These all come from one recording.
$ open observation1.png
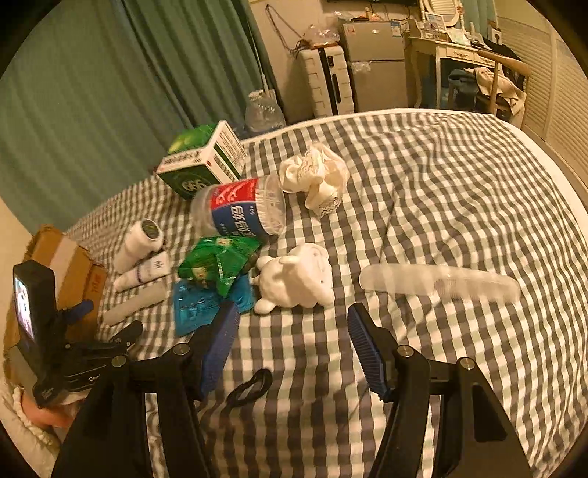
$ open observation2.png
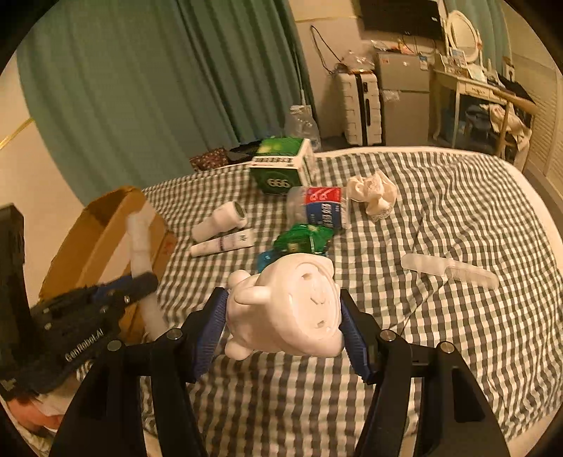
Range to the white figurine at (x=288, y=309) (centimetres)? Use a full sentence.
The estimated depth of the white figurine at (x=288, y=309) from the camera is 9 centimeters.
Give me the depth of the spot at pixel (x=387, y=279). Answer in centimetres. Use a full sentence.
The spot at pixel (x=387, y=279) has a depth from the camera of 24 centimeters.
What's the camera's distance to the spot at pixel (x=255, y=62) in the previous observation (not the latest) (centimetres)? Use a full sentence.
The camera depth at the spot at pixel (x=255, y=62) in the previous observation (not the latest) is 131 centimeters.
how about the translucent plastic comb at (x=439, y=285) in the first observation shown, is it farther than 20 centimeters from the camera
no
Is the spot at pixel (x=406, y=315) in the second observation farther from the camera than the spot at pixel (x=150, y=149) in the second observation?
no
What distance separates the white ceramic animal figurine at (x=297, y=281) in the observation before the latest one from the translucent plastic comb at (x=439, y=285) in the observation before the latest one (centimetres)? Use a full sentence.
The real-world distance between the white ceramic animal figurine at (x=297, y=281) in the observation before the latest one and the translucent plastic comb at (x=439, y=285) in the observation before the latest one is approximately 12 centimeters.
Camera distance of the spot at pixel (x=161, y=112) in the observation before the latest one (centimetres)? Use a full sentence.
The spot at pixel (x=161, y=112) in the observation before the latest one has a depth from the camera of 136 centimeters.
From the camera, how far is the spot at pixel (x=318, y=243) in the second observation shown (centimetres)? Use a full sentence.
From where the picture was taken, the spot at pixel (x=318, y=243) in the second observation shown is about 27 centimeters away.
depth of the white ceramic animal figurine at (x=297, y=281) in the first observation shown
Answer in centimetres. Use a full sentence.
The estimated depth of the white ceramic animal figurine at (x=297, y=281) in the first observation shown from the camera is 16 centimeters.
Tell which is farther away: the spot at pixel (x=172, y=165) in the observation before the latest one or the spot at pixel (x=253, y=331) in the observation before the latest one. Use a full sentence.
Comparing the spot at pixel (x=172, y=165) in the observation before the latest one with the spot at pixel (x=253, y=331) in the observation before the latest one, the object at greater depth is the spot at pixel (x=172, y=165) in the observation before the latest one.
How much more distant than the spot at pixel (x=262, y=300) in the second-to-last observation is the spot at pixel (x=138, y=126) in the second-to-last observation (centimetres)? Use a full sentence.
The spot at pixel (x=138, y=126) in the second-to-last observation is more remote from the camera than the spot at pixel (x=262, y=300) in the second-to-last observation by 96 centimeters.
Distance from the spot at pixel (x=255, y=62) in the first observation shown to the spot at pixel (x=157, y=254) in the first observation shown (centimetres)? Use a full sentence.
From the spot at pixel (x=157, y=254) in the first observation shown to the spot at pixel (x=255, y=62) in the first observation shown it is 178 centimeters.
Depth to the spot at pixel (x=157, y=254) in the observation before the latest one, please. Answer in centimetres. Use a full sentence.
The distance between the lens and the spot at pixel (x=157, y=254) in the observation before the latest one is 26 centimeters.
